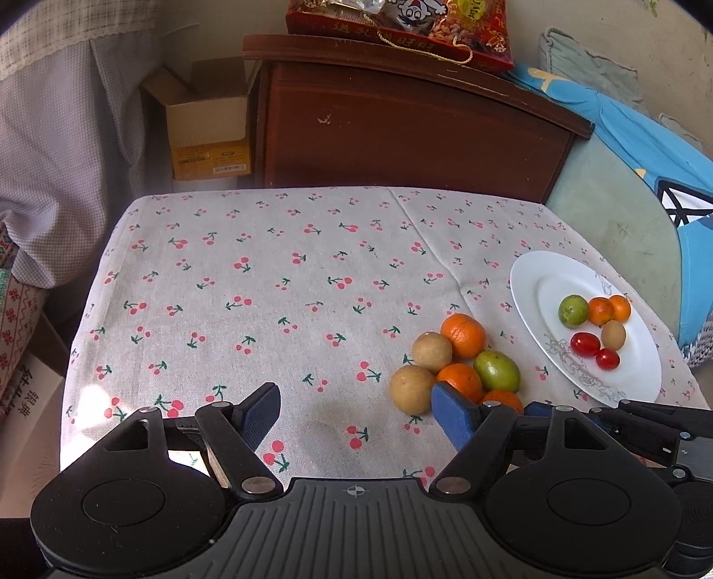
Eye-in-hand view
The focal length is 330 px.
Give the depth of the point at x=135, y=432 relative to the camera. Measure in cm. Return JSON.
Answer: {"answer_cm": 7.4}
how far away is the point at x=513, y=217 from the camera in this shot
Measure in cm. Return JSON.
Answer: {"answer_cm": 39.7}
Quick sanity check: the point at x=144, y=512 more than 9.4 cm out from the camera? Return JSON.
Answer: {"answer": false}
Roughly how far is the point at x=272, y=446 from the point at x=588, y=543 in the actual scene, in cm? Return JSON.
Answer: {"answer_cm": 15.3}
